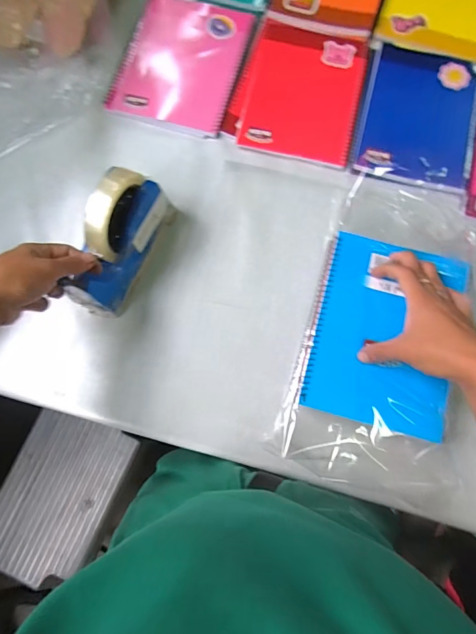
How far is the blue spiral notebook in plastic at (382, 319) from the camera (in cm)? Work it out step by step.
Edge pixels: (401, 247), (361, 423)
Physical span ≈ 18.9 cm
Span in the image = √((401 − 361)² + (423 − 247)²) = 180 px
Focal length ≈ 390 px
Depth = focal length × physical span / span in the image = 390 × 18.9 / 180 = 40.9 cm
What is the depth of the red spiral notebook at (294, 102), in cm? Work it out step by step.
Edge pixels: (315, 32), (288, 156)
Physical span ≈ 17.1 cm
Span in the image = √((315 − 288)² + (156 − 32)²) = 127 px
Depth = focal length × physical span / span in the image = 390 × 17.1 / 127 = 52.5 cm
